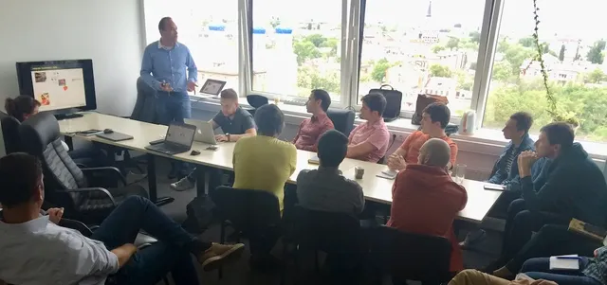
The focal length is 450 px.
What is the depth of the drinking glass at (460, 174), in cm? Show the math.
Endpoints: (461, 164), (459, 184)
Actual size ≈ 12.6 cm
Size in pixels = √((461 − 459)² + (184 − 164)²) = 20 px
Distance = focal length × actual size / size in pixels = 450 × 12.6 / 20 = 283.5 cm
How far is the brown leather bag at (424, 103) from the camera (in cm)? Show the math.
Endpoints: (411, 122), (446, 97)
Actual size ≈ 40.7 cm
Size in pixels = √((446 − 411)² + (122 − 97)²) = 43 px
Distance = focal length × actual size / size in pixels = 450 × 40.7 / 43 = 425.9 cm
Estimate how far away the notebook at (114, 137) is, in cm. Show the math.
Endpoints: (96, 136), (132, 136)
Actual size ≈ 30.7 cm
Size in pixels = 132 − 96 = 36 px
Distance = focal length × actual size / size in pixels = 450 × 30.7 / 36 = 383.8 cm
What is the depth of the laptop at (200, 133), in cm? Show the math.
Endpoints: (184, 119), (216, 143)
Actual size ≈ 32.8 cm
Size in pixels = √((216 − 184)² + (143 − 119)²) = 40 px
Distance = focal length × actual size / size in pixels = 450 × 32.8 / 40 = 369.0 cm
